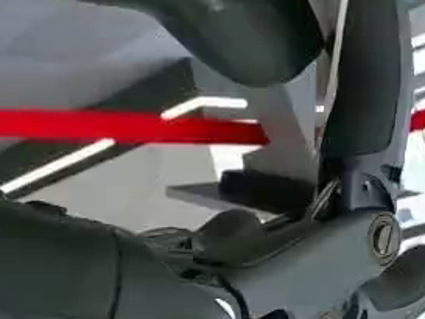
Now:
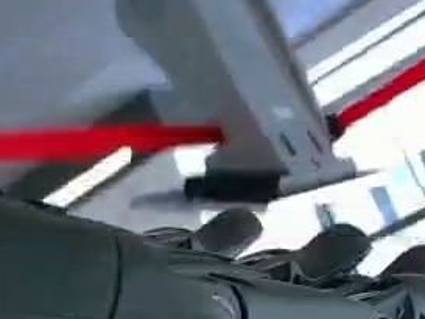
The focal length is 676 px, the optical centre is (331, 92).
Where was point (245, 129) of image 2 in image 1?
[286, 132]
